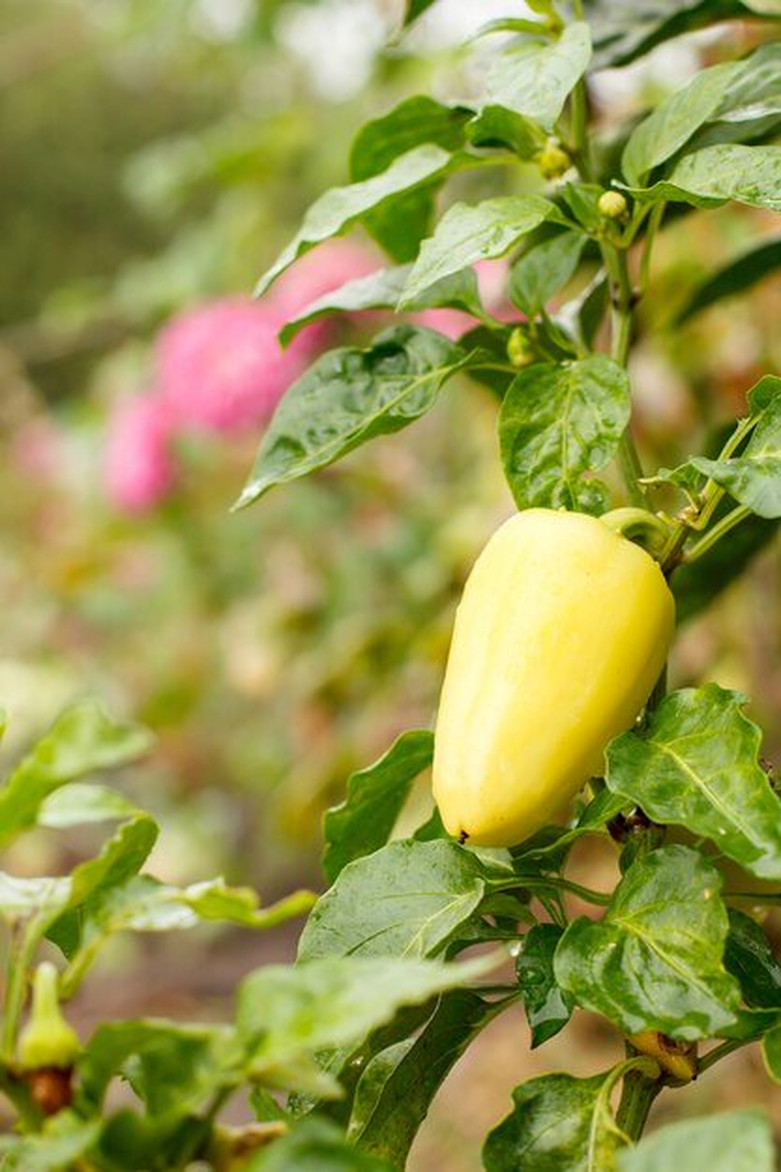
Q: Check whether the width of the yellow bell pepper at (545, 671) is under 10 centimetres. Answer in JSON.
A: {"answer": true}
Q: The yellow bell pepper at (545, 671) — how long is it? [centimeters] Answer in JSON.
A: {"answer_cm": 9.8}
